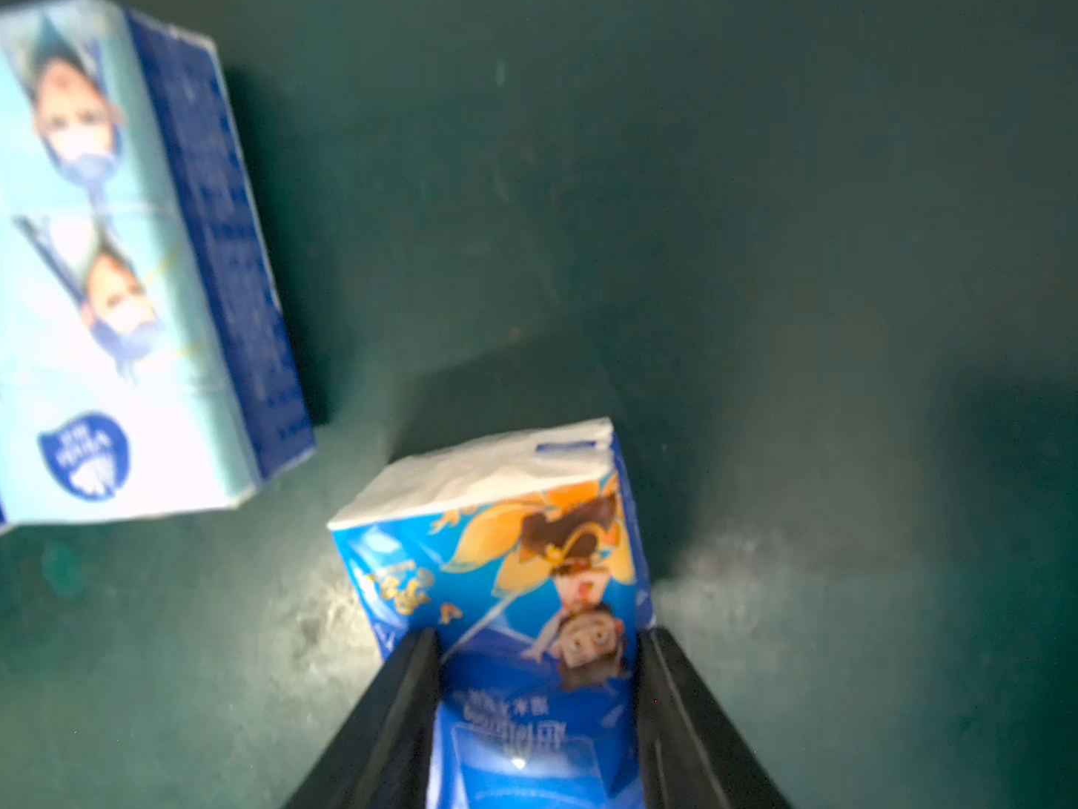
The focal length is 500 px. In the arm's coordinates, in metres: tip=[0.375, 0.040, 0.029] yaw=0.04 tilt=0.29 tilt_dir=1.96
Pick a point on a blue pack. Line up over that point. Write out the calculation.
Blue pack: pixel (491, 554)
Where the gripper would land: (515, 670)
Error right in the picture ≈ -0.003 m
Error up in the picture ≈ 0.028 m
Picture right, in the arm's axes = (cos(yaw), sin(yaw)) = (cos(0.04), sin(0.04)) = (0.999, 0.040)
Picture up, in the arm's axes = (-sin(yaw), cos(yaw)) = (-0.040, 0.999)
Move = error right * picture right + error up * picture up = -0.003 * (0.999, 0.040) + 0.028 * (-0.040, 0.999) = (-0.004, 0.028) m
New position = tip + move = (0.375, 0.040) + (-0.004, 0.028) = (0.371, 0.068) m
Length of the move = sqrt((-0.004)^2 + 0.028^2) = 0.028 m
Lined up before moving (within 0.02 m)? 0.028 >= 0.02, so no
